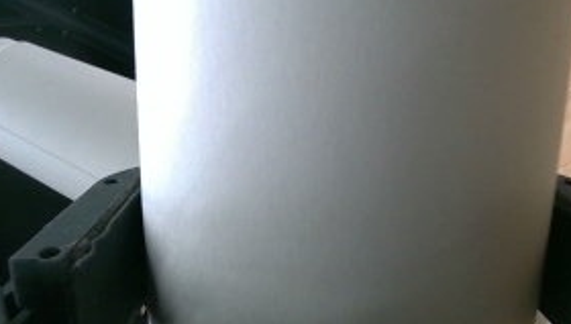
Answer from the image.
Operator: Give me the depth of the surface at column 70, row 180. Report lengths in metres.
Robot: 0.225 m
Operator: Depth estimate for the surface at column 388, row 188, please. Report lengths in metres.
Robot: 0.061 m
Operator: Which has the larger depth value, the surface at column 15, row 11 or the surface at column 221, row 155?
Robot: the surface at column 15, row 11
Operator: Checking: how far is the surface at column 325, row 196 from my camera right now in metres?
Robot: 0.061 m
